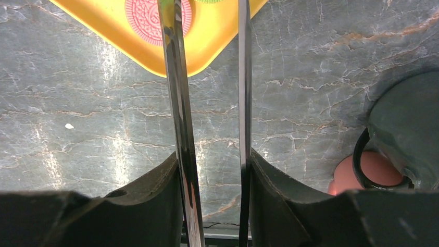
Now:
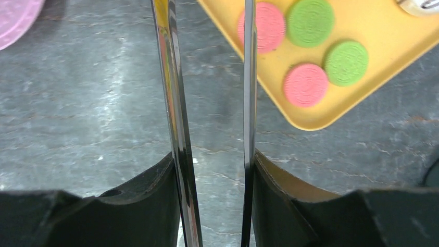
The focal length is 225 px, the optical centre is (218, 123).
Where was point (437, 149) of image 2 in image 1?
[386, 76]
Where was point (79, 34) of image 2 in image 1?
out of view
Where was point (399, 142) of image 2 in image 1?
[329, 73]
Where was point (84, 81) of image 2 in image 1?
out of view
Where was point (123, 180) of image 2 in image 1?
[6, 153]
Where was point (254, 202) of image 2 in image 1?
on the gripper
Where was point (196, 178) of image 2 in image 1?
[82, 143]
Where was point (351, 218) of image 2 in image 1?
on the gripper
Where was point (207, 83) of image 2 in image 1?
[27, 32]
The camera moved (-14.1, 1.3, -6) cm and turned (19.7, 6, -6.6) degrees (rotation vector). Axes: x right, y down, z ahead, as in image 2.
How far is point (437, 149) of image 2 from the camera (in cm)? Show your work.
In image 1: (386, 76)
Lens distortion: small
Without the rotation = (386, 76) rotated by (-19.7, -6, 6.6) degrees = (352, 172)
Disparity in x = 352 - 437 = -85 px
Pixels from centre = 352 - 218 = 134 px
Depth = (focal length * move right - pixels from centre * move ahead) / disparity = (225 * (-14.1) - 134 * (-6)) / (-85) = (-3172.5 - (-804)) / (-85) = -2368.5 / (-85) = 27.9 cm
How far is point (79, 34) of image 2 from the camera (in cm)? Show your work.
In image 1: out of view, so can't triangulate
Estimated depth ≈ 20.0 cm
